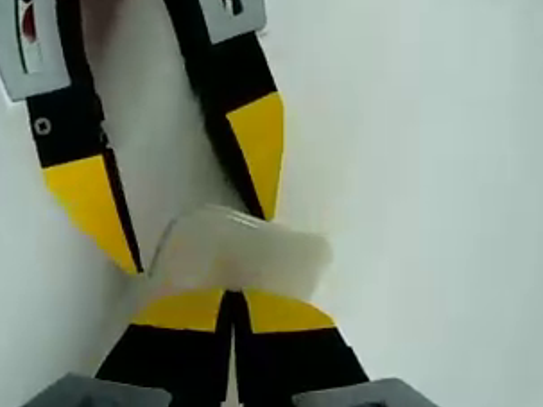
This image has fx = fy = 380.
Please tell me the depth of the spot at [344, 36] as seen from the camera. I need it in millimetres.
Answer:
156 millimetres.
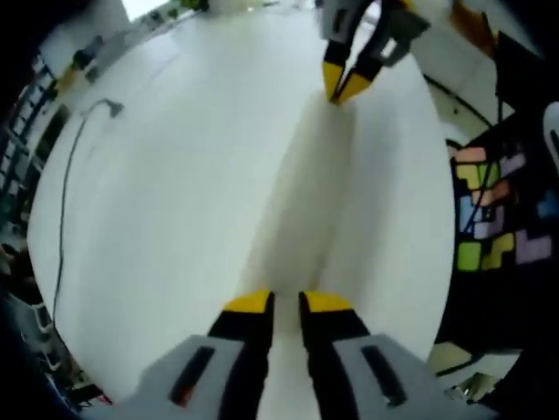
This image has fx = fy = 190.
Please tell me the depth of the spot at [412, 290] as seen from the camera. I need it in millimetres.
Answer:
139 millimetres.
